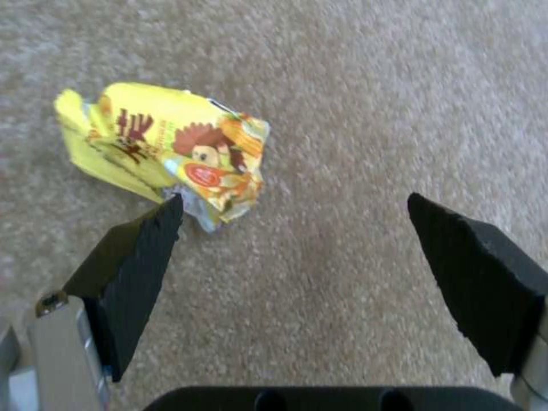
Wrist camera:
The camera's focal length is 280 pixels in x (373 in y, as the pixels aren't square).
What's the depth of the yellow wrapper at <166, 145> in this frame, in metres? Return JSON.
=> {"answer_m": 0.140}
If you stretched a string from the yellow wrapper at <166, 145> straight to the spot at pixel <468, 132>, how long would it be, in metres? Return JSON.
=> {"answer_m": 0.231}
Can you measure the spot at pixel <29, 166> to the spot at pixel <357, 359>, in metres? Return JSON.
=> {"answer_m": 0.201}
